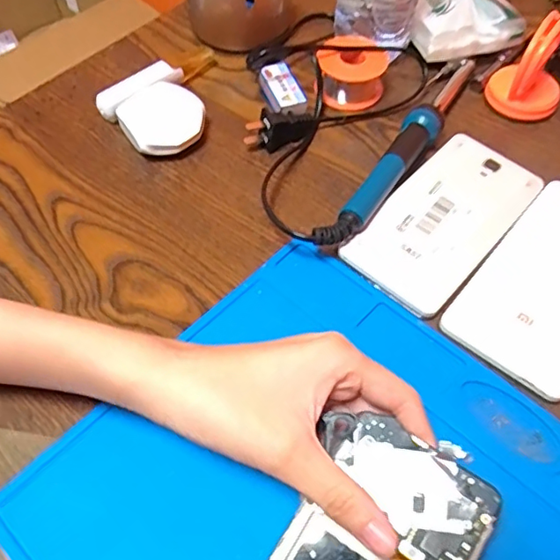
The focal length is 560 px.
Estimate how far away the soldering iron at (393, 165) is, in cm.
38.9
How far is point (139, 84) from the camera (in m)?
0.413
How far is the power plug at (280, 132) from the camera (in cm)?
39.9
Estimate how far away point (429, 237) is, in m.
0.355
